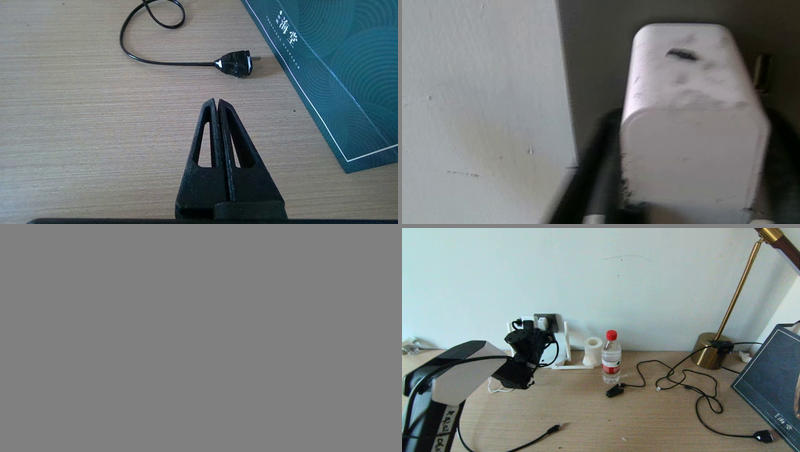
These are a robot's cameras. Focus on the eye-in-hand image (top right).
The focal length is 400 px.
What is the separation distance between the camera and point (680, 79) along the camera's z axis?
9.3 cm

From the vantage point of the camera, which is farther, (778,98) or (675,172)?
(778,98)

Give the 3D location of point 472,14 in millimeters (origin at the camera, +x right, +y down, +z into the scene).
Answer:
(-43, -33, 145)

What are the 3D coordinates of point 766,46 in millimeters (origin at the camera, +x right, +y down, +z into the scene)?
(52, -21, 119)

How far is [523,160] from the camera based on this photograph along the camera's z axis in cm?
17.3

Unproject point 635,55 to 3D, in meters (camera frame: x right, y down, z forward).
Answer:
(0.010, -0.016, 0.111)

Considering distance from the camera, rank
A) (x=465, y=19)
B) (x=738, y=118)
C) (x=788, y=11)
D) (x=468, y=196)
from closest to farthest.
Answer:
(x=738, y=118) < (x=788, y=11) < (x=465, y=19) < (x=468, y=196)

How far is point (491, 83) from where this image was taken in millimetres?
157

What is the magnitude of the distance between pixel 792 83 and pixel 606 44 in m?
0.062

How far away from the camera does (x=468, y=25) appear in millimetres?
148

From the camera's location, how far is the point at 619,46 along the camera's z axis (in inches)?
5.04

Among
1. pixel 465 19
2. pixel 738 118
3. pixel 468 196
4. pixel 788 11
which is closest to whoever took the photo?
pixel 738 118

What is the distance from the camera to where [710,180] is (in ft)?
0.294

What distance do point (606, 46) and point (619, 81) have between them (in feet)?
0.041

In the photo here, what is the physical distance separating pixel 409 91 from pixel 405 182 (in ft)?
0.164

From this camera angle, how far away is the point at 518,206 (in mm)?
187

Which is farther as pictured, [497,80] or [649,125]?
[497,80]

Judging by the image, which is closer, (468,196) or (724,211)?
(724,211)

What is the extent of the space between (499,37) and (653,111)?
8.3cm

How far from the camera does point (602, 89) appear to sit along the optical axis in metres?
0.136

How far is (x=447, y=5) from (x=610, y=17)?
5.9 centimetres

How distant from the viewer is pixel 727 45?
0.106 m

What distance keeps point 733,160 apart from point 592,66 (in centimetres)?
6.3
